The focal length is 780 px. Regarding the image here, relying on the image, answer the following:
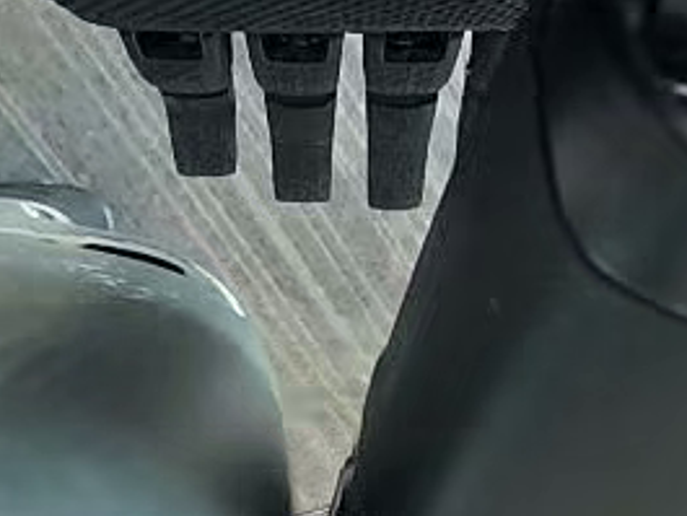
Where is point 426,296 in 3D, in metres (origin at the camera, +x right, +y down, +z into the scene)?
(0.008, 0.004, 0.080)

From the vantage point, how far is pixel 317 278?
74.1 centimetres

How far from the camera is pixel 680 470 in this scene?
73mm

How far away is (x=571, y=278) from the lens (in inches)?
2.54

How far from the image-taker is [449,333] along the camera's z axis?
0.076 meters

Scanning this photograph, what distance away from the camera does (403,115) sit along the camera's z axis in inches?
6.04

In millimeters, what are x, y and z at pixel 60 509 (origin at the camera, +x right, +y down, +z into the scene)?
(-31, 27, 90)

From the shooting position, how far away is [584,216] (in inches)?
2.44

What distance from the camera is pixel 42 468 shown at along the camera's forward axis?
0.305ft

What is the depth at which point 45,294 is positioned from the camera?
0.384 ft

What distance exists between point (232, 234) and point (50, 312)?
59.5 centimetres

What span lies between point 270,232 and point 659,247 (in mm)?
661

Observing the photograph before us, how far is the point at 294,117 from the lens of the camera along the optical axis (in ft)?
0.521

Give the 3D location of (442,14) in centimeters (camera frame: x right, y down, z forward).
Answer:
(1.1, -2.8, 8.7)
